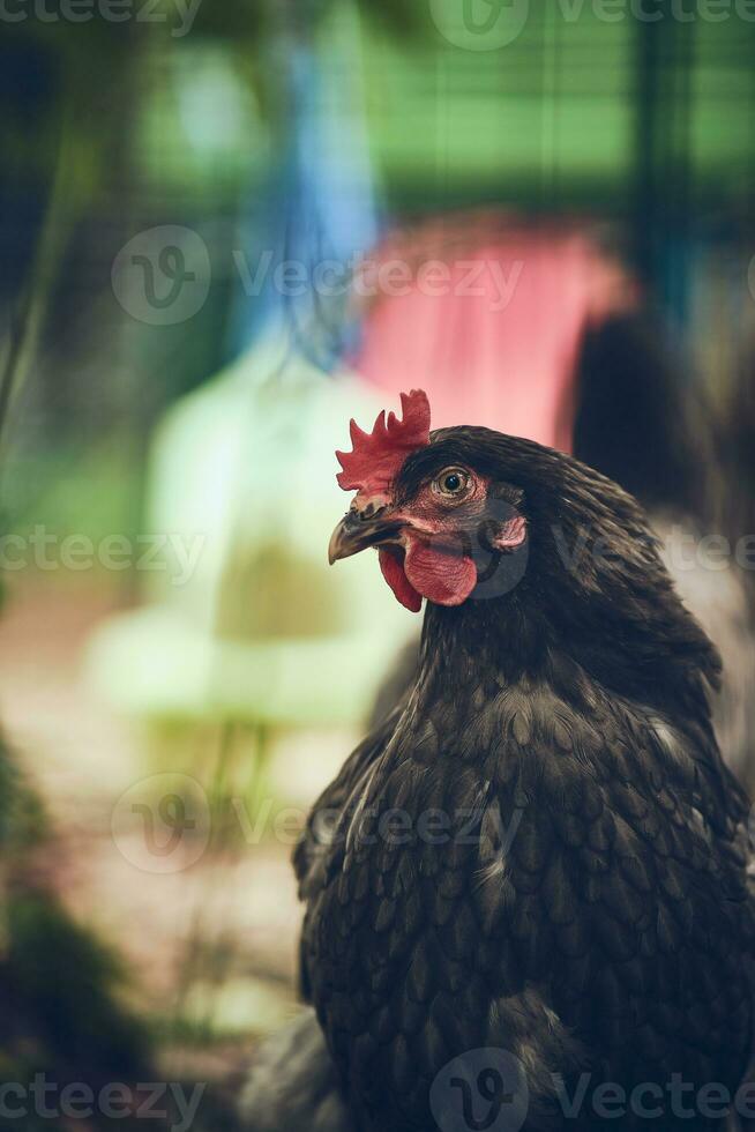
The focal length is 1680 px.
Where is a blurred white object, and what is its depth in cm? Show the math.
Pixel: (254, 558)
Edges: (237, 717), (282, 336)
Span in the image = √((282 − 237)² + (717 − 336)²) = 384 px
Real span ≈ 30.0 cm
Depth = focal length × real span / span in the image = 1680 × 30.0 / 384 = 131.2 cm
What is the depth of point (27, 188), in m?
1.296
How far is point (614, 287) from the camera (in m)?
1.272
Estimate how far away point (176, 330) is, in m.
1.301
